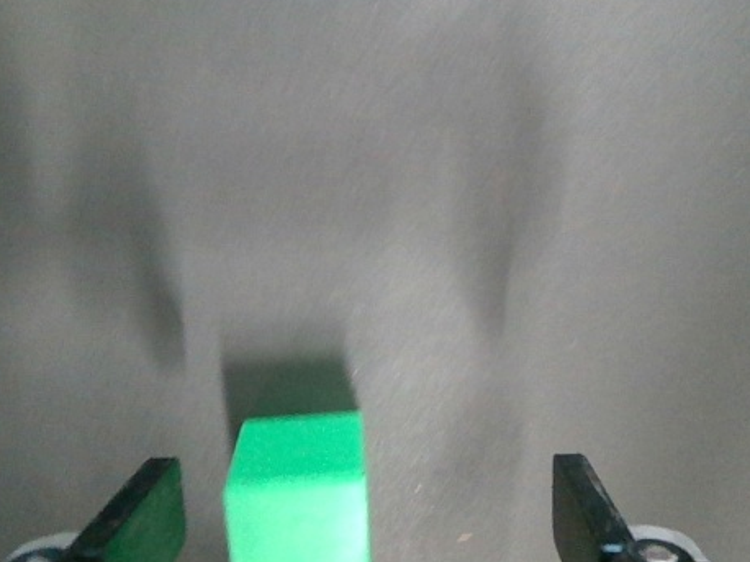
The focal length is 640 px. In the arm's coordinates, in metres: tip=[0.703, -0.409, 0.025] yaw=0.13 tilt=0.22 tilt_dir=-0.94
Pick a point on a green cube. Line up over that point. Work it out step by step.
Green cube: at (298, 530)
Spot straight below the gripper: (369, 497)
Gap right in the picture ≈ -0.018 m
Gap up in the picture ≈ -0.004 m
Picture right, in the arm's axes = (cos(yaw), sin(yaw)) = (cos(0.13), sin(0.13)) = (0.992, 0.130)
Picture up, in the arm's axes = (-sin(yaw), cos(yaw)) = (-0.130, 0.992)
Move = gap right × picture right + gap up × picture up = -0.018 × (0.992, 0.130) + (-0.004) × (-0.130, 0.992) = (-0.017, -0.006) m
Target = tip + move = (0.703, -0.409) + (-0.017, -0.006) = (0.686, -0.415) m
Distance to move = √((-0.017)² + (-0.006)²) = 0.018 m
Lined up already (within 0.02 m)? 0.018 < 0.02, so yes
